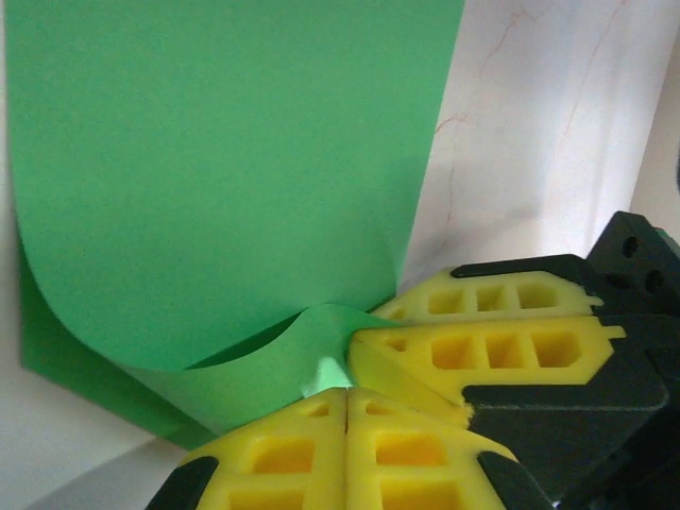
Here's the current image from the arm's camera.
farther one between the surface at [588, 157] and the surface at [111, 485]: the surface at [588, 157]
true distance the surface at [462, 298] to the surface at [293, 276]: 51 mm
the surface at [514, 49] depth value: 158 mm
